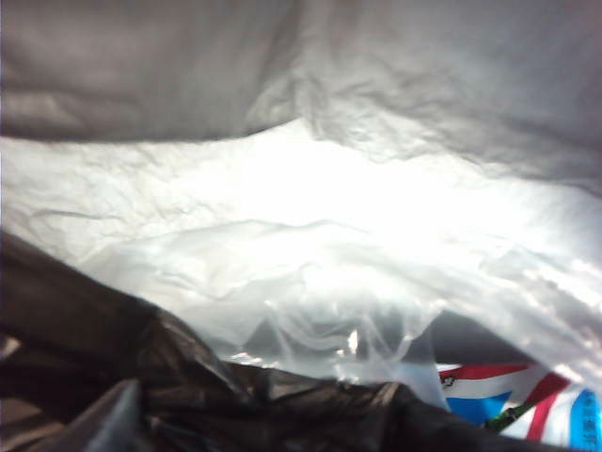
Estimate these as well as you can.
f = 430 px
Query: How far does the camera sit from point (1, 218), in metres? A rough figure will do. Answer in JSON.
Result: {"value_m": 0.31}
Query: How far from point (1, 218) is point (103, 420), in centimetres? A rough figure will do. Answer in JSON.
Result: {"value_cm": 29}
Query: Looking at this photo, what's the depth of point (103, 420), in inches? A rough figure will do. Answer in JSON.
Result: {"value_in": 3}
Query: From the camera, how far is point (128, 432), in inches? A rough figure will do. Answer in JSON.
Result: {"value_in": 4}
